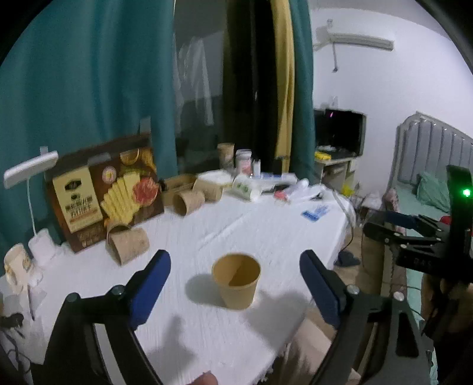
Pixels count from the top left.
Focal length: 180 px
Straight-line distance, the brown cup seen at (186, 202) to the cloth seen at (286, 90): 922 millimeters.
